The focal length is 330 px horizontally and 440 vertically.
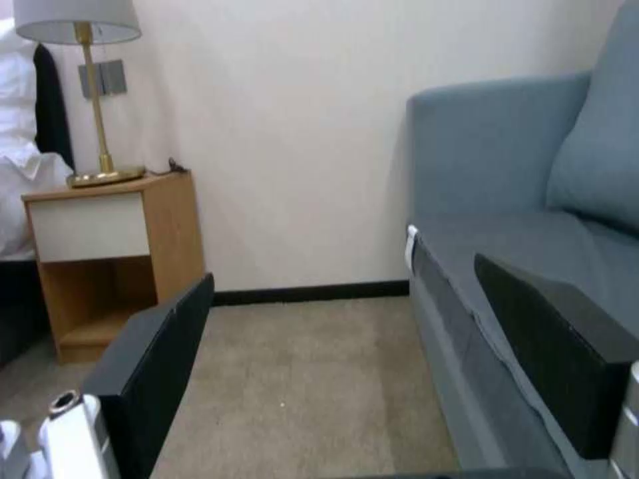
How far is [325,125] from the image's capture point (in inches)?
47.19

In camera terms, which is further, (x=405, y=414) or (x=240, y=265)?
(x=240, y=265)

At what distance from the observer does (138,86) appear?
1225mm

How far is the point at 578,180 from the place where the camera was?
81.5cm

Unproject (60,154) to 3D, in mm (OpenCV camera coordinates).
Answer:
(-992, -233, 1245)

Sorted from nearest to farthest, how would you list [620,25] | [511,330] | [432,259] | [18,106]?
[511,330], [432,259], [620,25], [18,106]

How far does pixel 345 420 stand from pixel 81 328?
0.964m

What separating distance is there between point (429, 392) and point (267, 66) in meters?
0.957

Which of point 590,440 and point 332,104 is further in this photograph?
point 332,104

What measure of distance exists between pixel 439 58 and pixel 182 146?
38.22 inches

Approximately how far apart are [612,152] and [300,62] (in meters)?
0.906

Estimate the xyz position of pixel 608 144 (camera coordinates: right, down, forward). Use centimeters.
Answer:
(66.9, -15.9, 74.9)

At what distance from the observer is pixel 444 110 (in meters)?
1.008

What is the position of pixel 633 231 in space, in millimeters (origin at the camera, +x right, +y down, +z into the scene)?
(658, -7, 679)

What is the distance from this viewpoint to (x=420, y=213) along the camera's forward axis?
41.36 inches

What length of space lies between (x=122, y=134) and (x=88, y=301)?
487 millimetres

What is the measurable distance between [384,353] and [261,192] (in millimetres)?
635

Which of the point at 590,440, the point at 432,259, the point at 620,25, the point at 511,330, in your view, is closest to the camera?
the point at 590,440

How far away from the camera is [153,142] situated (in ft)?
4.137

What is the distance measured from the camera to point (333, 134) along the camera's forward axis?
1.203 meters

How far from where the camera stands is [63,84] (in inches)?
48.68

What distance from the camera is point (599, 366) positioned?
0.075 metres

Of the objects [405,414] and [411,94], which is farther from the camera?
[411,94]
